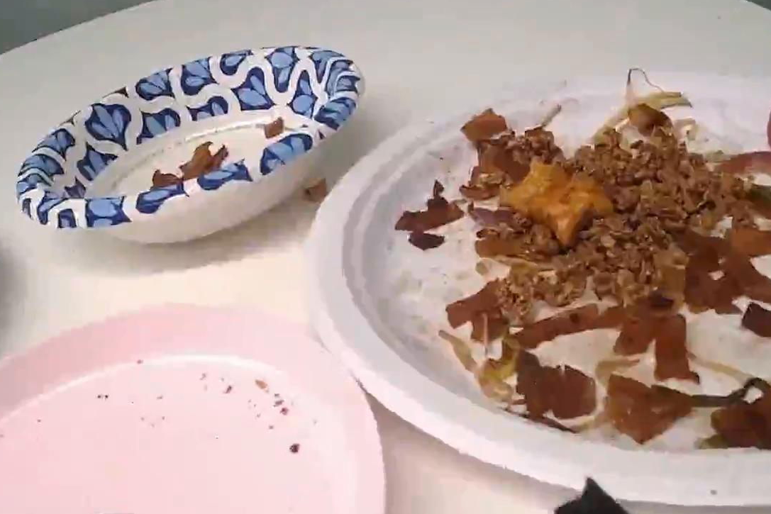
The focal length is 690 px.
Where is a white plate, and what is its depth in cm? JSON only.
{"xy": [383, 293], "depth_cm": 26.4}
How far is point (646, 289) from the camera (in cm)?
23.9
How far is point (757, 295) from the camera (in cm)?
22.8
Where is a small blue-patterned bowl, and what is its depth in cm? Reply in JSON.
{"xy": [263, 108], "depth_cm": 40.4}
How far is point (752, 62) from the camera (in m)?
0.36
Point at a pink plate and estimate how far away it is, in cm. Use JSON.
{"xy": [213, 425], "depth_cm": 23.6}
